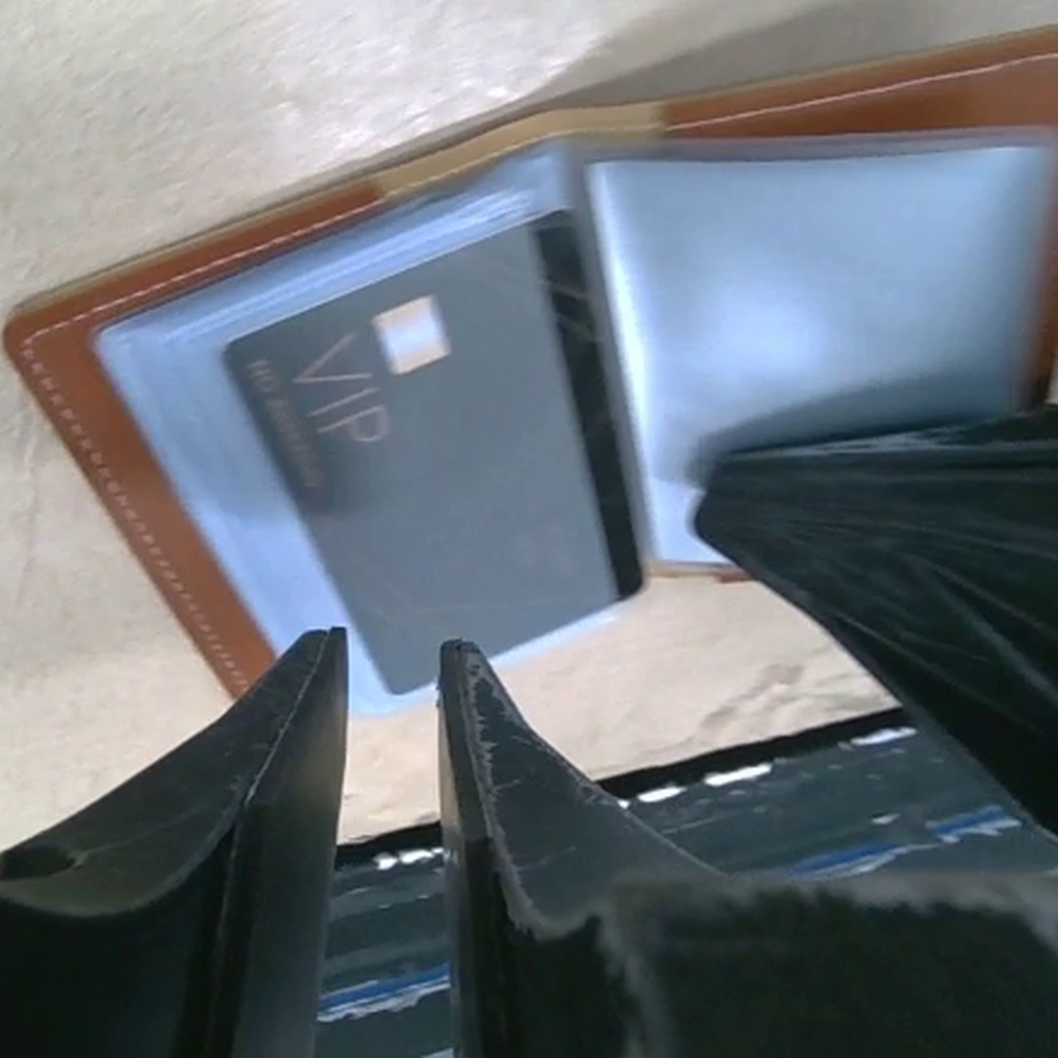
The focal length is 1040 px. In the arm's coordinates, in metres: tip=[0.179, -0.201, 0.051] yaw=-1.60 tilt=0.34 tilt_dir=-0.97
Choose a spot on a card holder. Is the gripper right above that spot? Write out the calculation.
Card holder: pixel (107, 441)
Spot straight below the gripper: (346, 526)
Error right in the picture ≈ -0.035 m
Error up in the picture ≈ 0.019 m
Picture right, in the arm's axes = (cos(yaw), sin(yaw)) = (cos(-1.60), sin(-1.60)) = (-0.029, -1.000)
Picture up, in the arm's axes = (-sin(yaw), cos(yaw)) = (1.000, -0.029)
Move = error right × picture right + error up × picture up = -0.035 × (-0.029, -1.000) + 0.019 × (1.000, -0.029) = (0.020, 0.034) m
Goal = tip + move = (0.179, -0.201) + (0.020, 0.034) = (0.199, -0.167) m
Distance to move = √(0.020² + 0.034²) = 0.039 m
Lined up (within 0.02 m)? 0.039 ≥ 0.02, so no
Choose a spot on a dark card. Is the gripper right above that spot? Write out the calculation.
Dark card: pixel (434, 466)
Spot straight below the gripper: (346, 526)
Error right in the picture ≈ 0.016 m
Error up in the picture ≈ 0.010 m
Picture right, in the arm's axes = (cos(yaw), sin(yaw)) = (cos(-1.60), sin(-1.60)) = (-0.029, -1.000)
Picture up, in the arm's axes = (-sin(yaw), cos(yaw)) = (1.000, -0.029)
Move = error right × picture right + error up × picture up = 0.016 × (-0.029, -1.000) + 0.010 × (1.000, -0.029) = (0.010, -0.016) m
Goal = tip + move = (0.179, -0.201) + (0.010, -0.016) = (0.189, -0.217) m
Distance to move = √(0.010² + (-0.016)²) = 0.019 m
Lined up (within 0.02 m)? 0.019 < 0.02, so yes
